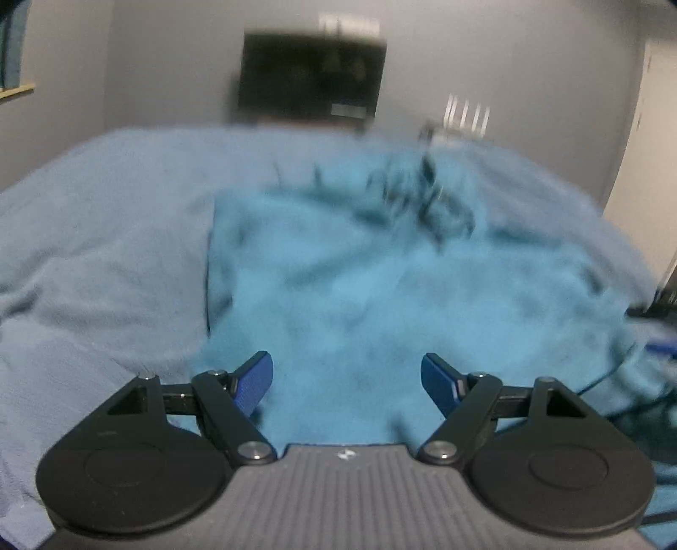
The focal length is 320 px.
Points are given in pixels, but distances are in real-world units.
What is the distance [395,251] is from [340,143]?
1.699 ft

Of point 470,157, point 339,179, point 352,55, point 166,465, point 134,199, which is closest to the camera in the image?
point 166,465

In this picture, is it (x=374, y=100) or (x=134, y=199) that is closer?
(x=134, y=199)

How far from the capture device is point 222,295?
0.244 meters

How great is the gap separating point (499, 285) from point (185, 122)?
1917mm

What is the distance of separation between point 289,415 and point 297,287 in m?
0.122

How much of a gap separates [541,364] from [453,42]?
187.4cm

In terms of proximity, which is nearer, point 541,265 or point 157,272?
point 157,272

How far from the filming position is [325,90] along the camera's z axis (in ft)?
4.595

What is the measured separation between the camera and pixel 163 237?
0.318m

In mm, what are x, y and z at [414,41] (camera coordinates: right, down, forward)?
(373, -1352, 1361)

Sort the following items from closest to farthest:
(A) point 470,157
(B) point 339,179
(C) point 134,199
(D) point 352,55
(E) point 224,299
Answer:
(E) point 224,299
(C) point 134,199
(B) point 339,179
(A) point 470,157
(D) point 352,55

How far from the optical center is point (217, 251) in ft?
0.872

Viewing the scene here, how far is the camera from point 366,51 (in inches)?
50.52

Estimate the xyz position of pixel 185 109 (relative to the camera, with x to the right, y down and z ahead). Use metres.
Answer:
(-0.956, -1.036, 1.497)

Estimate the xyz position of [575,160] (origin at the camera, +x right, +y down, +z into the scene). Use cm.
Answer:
(165.4, -90.2, 173.9)

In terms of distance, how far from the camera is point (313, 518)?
0.045 meters

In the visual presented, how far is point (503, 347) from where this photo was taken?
0.898ft

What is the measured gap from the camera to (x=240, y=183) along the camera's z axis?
1.536ft

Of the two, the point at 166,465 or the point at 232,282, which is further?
the point at 232,282

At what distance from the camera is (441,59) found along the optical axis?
1.421 meters

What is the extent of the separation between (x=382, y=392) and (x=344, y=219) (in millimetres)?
186

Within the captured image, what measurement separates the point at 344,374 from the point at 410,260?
0.186 meters
